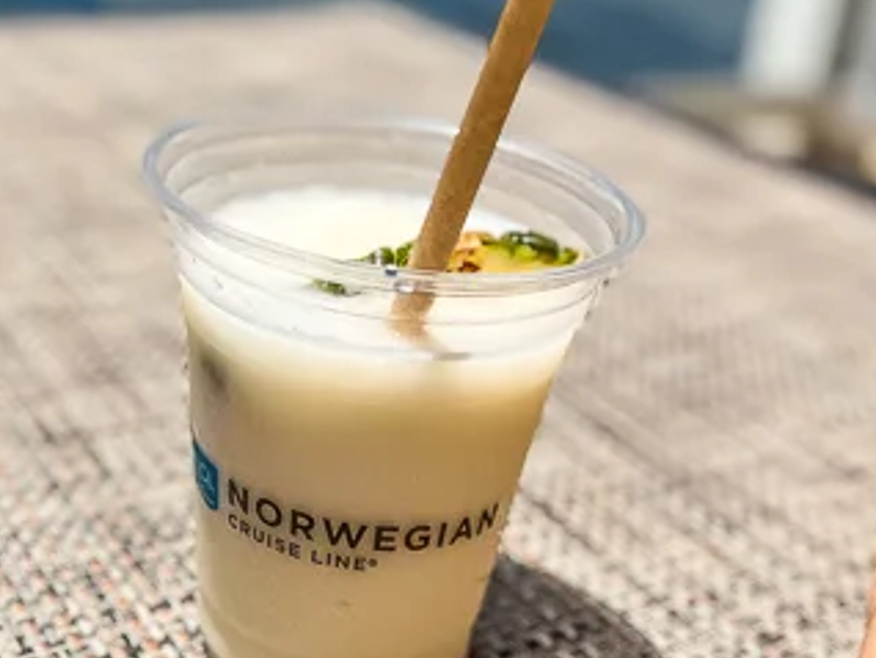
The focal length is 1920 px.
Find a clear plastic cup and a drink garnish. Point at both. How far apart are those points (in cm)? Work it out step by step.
Clear plastic cup: pixel (362, 408), depth ≈ 33.6 cm
Drink garnish: pixel (475, 254), depth ≈ 34.5 cm
Gap in the image plane ≈ 3.4 cm
Depth gap = 34.5 − 33.6 = 0.9 cm
Straight-line distance = √(gap in the image plane² + depth gap²) = √(3.4² + 0.9²) = 3.5 cm
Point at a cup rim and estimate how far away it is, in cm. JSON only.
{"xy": [403, 279], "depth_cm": 32.4}
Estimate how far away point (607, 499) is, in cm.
44.6
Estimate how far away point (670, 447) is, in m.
0.473
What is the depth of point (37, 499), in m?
0.426
